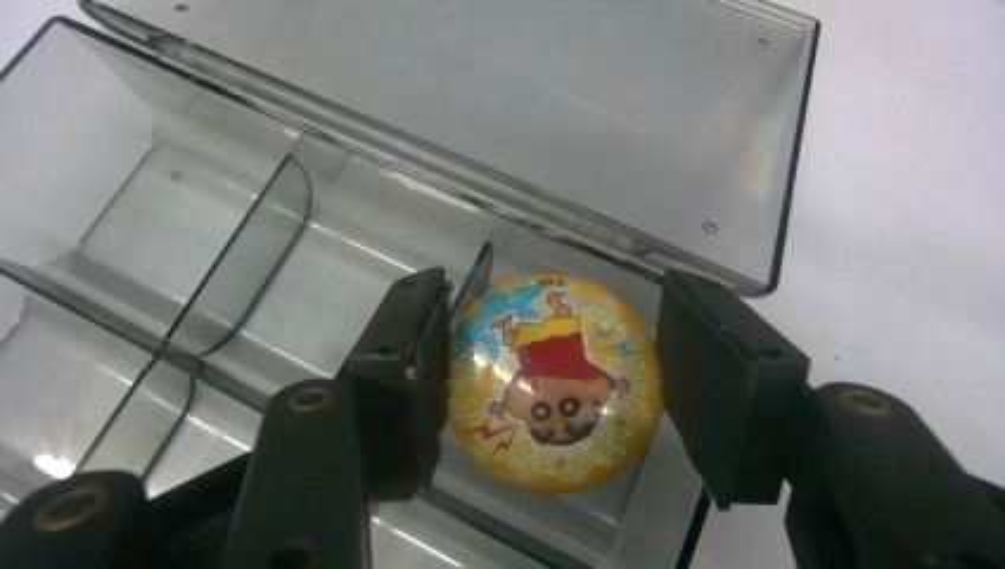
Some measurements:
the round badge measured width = 36 mm
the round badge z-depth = 84 mm
